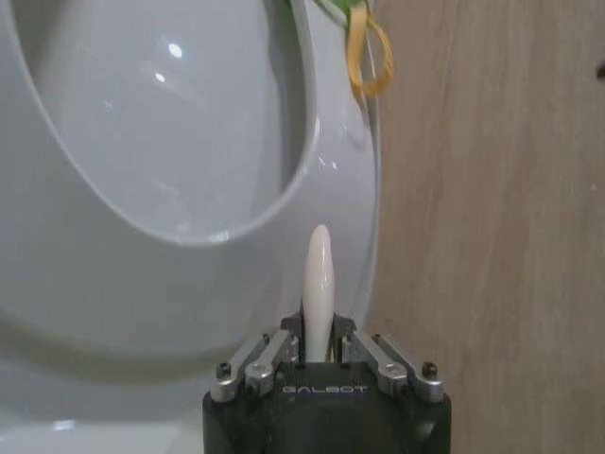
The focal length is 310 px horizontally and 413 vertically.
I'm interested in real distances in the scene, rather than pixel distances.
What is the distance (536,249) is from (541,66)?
8.77 inches

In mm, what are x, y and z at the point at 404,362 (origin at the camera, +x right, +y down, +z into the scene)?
(43, 43, 134)

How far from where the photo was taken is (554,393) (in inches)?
15.54

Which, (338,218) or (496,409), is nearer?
(338,218)

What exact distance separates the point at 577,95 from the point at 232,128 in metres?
0.488

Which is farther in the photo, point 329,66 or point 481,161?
point 481,161

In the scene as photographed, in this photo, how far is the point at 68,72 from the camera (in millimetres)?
222

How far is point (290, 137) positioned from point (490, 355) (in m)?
0.378

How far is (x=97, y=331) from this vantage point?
7.56 inches

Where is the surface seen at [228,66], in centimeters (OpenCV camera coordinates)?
(-7.6, -12.0, 30.2)

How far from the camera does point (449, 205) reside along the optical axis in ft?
1.795

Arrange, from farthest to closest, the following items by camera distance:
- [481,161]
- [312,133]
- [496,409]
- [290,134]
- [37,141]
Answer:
[481,161] > [496,409] > [290,134] > [312,133] > [37,141]

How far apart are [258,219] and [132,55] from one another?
14.8cm

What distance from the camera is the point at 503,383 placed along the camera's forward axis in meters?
0.433

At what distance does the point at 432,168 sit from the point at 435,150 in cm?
2.8

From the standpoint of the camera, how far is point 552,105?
462 mm

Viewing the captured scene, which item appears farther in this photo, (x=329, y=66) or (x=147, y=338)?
(x=329, y=66)

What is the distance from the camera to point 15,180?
15.3 cm

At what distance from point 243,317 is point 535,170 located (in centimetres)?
46.5

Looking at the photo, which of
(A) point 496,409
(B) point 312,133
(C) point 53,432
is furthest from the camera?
(A) point 496,409

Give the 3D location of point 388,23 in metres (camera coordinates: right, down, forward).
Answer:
(0.202, -0.379, 0.749)

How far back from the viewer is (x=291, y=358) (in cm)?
15.6

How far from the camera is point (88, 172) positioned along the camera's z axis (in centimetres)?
22.4
